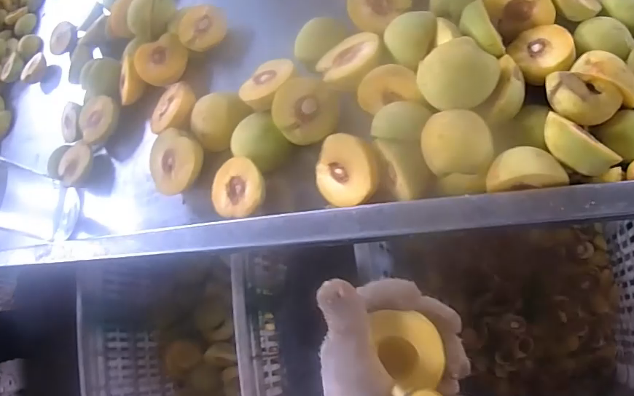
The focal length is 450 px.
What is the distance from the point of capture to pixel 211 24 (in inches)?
20.72

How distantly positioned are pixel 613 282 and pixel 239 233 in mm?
540

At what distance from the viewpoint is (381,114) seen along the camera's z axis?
14.53 inches

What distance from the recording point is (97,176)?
0.570 metres

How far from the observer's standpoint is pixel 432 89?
342mm

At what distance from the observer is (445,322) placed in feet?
0.889

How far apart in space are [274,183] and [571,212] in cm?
28.7

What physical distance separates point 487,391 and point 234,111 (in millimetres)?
558

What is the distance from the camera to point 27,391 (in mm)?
1143

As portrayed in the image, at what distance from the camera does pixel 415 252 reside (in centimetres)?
72.0

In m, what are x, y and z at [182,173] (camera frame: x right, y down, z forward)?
(-0.143, -0.027, 0.460)

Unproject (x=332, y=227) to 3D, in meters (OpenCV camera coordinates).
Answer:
(0.013, 0.024, 0.358)

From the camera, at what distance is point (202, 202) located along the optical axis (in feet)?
1.597

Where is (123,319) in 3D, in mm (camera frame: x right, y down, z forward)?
(-376, 221, 776)

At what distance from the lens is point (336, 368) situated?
10.51 inches
